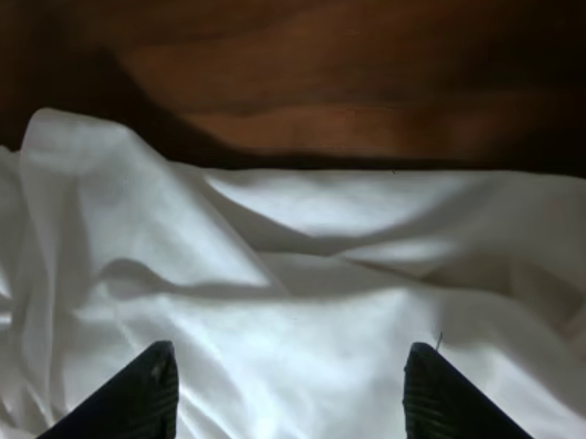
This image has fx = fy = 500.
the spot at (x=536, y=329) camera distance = 11.9cm.
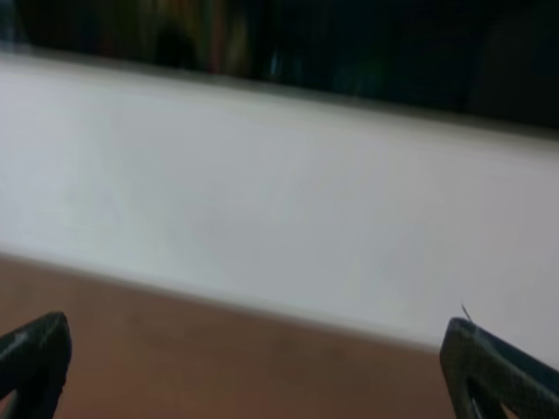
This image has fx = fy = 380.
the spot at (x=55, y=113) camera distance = 62.7cm.
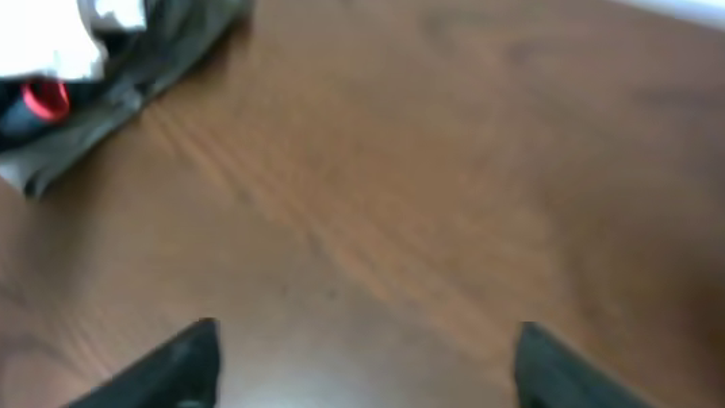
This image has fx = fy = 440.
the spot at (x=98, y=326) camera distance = 36.7cm.
